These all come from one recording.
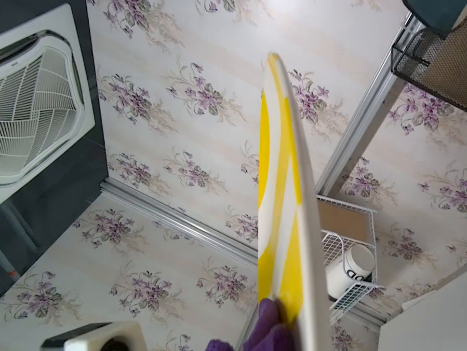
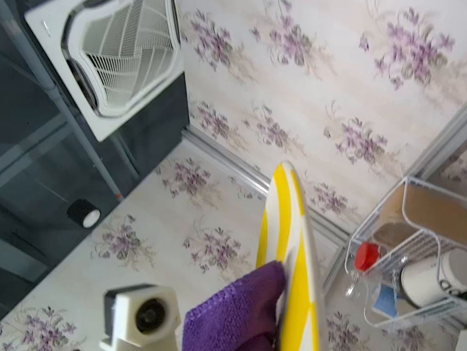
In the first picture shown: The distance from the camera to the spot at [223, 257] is 103.3 cm.
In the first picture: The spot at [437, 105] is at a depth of 51.5 cm.
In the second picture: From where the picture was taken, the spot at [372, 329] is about 78.1 cm away.
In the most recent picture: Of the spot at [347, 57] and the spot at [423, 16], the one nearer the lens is the spot at [423, 16].
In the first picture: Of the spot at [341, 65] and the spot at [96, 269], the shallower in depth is the spot at [341, 65].
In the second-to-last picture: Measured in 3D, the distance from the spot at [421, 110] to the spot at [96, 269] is 87.4 cm.
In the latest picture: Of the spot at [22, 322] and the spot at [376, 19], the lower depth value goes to the spot at [376, 19].
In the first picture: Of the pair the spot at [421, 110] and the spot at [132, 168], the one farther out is the spot at [132, 168].
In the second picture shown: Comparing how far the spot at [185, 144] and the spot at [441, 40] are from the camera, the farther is the spot at [185, 144].
